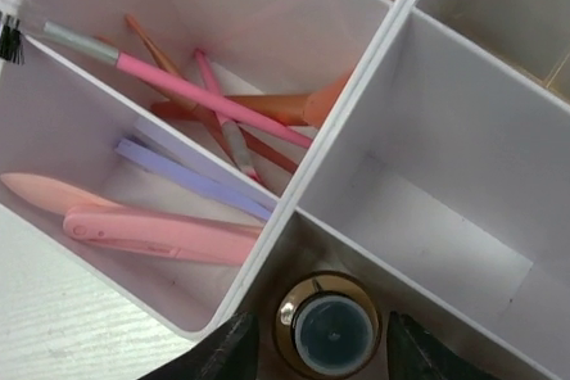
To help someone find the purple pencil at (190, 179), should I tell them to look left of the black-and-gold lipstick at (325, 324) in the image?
yes
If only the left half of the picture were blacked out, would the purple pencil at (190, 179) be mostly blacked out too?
yes
